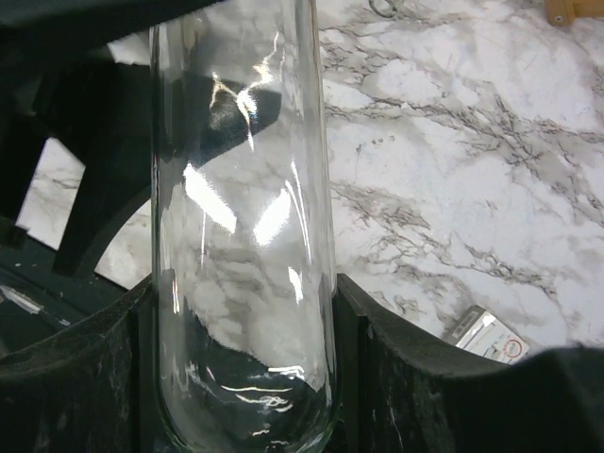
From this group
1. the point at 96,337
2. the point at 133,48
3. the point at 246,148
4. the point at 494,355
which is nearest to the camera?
the point at 96,337

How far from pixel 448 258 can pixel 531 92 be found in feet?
0.63

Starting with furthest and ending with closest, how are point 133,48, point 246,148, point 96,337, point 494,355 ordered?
point 133,48
point 494,355
point 246,148
point 96,337

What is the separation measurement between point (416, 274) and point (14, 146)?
38.1 cm

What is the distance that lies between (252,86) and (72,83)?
0.243 feet

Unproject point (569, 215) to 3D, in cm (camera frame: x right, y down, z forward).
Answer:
(27.3, -1.1, 43.9)

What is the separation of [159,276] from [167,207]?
0.02 metres

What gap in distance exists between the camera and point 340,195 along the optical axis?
43.7 cm

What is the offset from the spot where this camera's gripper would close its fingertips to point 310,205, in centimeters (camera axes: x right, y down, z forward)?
(2.0, -2.7, -1.9)

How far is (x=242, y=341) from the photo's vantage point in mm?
117

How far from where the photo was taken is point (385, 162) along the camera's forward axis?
43.9cm

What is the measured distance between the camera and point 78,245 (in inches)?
6.38

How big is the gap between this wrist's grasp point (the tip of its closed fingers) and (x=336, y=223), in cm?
29.4

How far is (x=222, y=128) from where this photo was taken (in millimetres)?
126

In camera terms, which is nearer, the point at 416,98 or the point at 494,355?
the point at 494,355

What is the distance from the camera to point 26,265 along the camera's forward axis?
429mm

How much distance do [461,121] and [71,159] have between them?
42.3 centimetres

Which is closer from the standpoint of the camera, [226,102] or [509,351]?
[226,102]

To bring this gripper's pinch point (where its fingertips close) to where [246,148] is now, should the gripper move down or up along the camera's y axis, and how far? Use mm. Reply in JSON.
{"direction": "up", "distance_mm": 44}

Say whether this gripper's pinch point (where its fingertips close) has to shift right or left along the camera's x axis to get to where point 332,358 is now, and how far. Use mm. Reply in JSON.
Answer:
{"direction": "right", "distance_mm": 26}

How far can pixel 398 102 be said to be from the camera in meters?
0.44

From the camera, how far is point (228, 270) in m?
0.12

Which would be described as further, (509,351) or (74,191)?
(74,191)

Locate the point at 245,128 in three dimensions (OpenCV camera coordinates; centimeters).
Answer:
(-1.8, -3.0, 12.6)

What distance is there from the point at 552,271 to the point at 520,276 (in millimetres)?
33

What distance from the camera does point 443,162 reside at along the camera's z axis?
439 millimetres

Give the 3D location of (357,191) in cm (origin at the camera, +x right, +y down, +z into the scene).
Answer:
(5.7, -3.7, 43.7)
